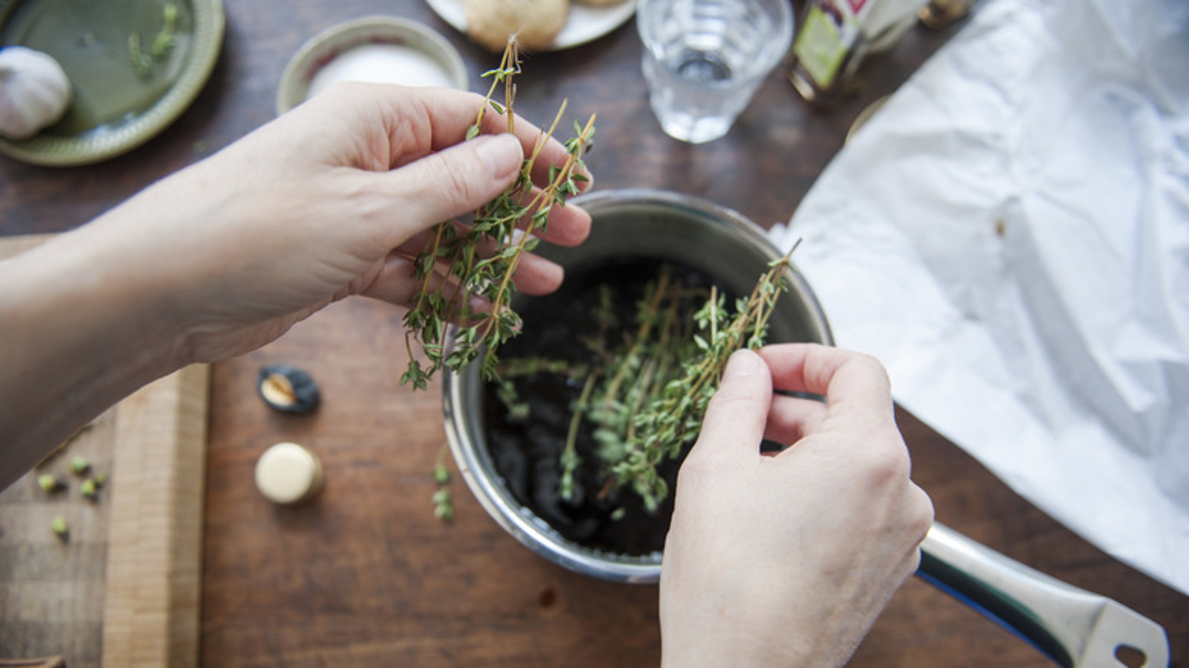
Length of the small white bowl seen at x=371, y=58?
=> 10.1 cm.
